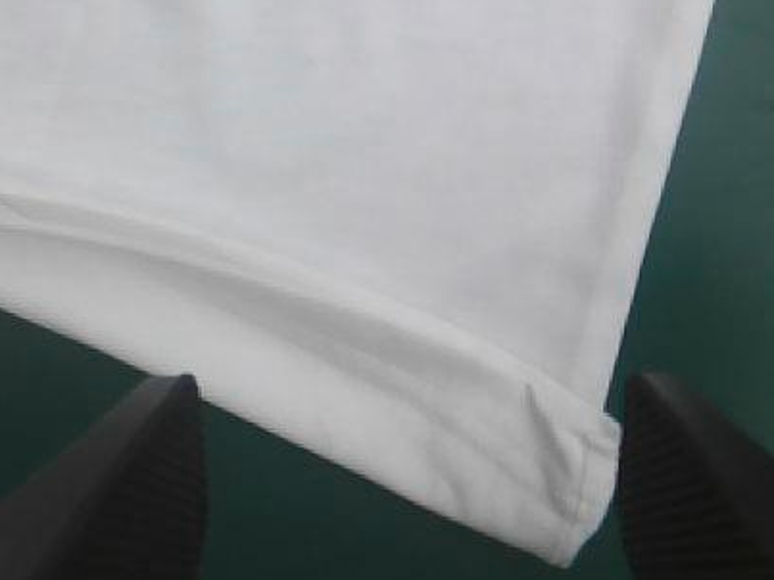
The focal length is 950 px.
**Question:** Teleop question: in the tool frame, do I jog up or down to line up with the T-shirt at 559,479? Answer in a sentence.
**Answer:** Move down.

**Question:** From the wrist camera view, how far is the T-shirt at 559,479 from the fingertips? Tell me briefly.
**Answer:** Something like 0.125 metres.

